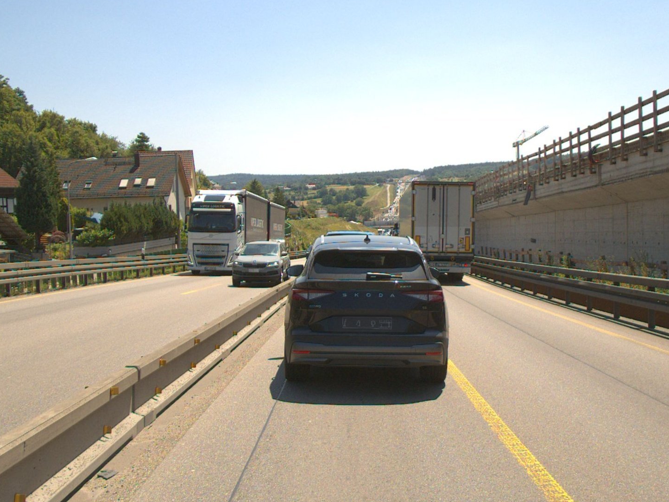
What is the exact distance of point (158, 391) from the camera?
6.87 meters

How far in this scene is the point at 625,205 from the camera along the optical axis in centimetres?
2731

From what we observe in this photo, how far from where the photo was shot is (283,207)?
2108 inches

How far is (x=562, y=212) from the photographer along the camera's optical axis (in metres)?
35.9

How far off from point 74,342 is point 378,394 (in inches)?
237

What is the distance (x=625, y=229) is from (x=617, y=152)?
345cm

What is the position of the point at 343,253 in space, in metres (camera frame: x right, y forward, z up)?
(0.10, 7.70, -0.03)

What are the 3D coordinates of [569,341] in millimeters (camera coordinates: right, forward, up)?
(3800, 12038, -1404)

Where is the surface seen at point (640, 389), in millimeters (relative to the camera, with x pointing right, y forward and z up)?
(3316, 8028, -1427)

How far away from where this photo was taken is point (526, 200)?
37033 mm

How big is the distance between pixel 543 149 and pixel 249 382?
94.2ft

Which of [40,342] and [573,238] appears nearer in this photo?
[40,342]

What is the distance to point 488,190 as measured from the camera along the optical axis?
50.0 meters

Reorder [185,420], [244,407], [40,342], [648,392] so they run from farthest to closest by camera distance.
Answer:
1. [40,342]
2. [648,392]
3. [244,407]
4. [185,420]

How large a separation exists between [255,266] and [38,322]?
13.6m

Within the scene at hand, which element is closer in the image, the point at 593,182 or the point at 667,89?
the point at 667,89

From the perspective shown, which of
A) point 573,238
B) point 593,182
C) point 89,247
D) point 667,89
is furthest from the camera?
point 89,247

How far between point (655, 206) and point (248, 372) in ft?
64.3

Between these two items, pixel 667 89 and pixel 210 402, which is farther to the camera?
pixel 667 89

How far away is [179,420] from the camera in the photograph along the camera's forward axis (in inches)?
258

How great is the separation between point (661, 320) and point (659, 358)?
617 cm

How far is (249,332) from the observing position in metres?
12.4

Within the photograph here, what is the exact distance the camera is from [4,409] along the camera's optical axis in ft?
23.1
